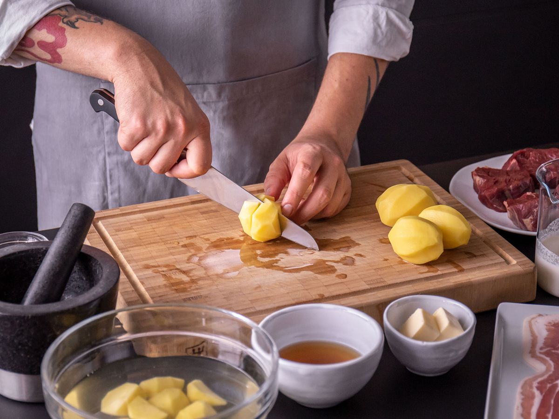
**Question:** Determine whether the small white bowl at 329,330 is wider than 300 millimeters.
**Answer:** no

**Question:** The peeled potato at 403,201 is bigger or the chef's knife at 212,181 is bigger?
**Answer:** the chef's knife

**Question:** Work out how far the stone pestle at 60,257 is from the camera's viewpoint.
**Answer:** about 1021 millimeters

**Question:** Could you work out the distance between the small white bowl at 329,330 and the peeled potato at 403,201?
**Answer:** about 291 millimeters

